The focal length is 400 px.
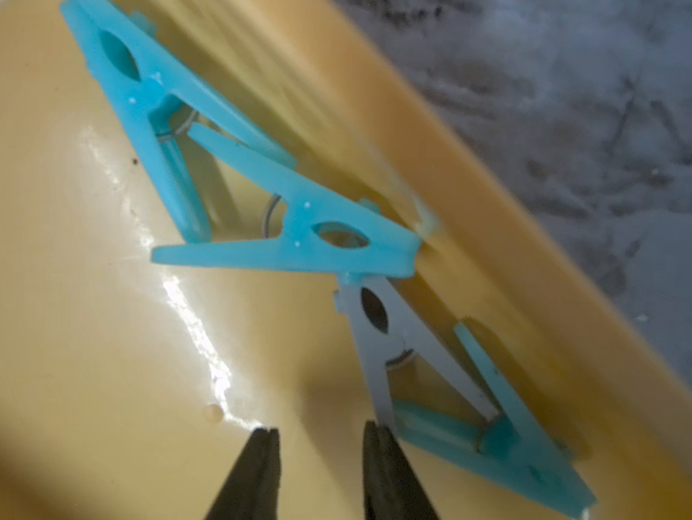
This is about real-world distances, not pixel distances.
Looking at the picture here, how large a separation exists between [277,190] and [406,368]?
5.8cm

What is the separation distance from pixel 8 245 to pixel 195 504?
0.286 feet

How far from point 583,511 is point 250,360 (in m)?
0.09

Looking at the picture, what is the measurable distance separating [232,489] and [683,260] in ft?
0.39

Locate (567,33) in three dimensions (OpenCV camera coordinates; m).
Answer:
(0.052, -0.050, 0.094)

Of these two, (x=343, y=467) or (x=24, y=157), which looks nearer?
(x=24, y=157)

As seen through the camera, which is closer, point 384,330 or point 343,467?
point 384,330

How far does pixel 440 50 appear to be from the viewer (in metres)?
0.09

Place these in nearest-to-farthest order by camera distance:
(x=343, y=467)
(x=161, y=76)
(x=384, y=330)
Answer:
(x=161, y=76), (x=384, y=330), (x=343, y=467)

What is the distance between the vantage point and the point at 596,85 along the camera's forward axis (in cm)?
9.7

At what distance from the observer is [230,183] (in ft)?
0.32

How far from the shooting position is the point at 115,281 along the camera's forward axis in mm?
105

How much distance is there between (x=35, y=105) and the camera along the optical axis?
0.09m

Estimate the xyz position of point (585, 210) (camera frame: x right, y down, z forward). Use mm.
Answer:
(61, -12, 106)

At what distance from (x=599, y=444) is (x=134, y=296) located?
0.13m

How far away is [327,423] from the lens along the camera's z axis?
0.12 meters

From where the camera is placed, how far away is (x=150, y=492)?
0.12 metres

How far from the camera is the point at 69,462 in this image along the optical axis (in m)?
0.12

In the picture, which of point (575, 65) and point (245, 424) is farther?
point (245, 424)

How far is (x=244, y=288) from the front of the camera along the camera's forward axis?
4.16 inches

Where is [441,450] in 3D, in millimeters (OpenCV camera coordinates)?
(24, 45, 112)

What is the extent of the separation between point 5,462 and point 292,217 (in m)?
0.12

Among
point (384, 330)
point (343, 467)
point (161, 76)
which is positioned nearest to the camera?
point (161, 76)
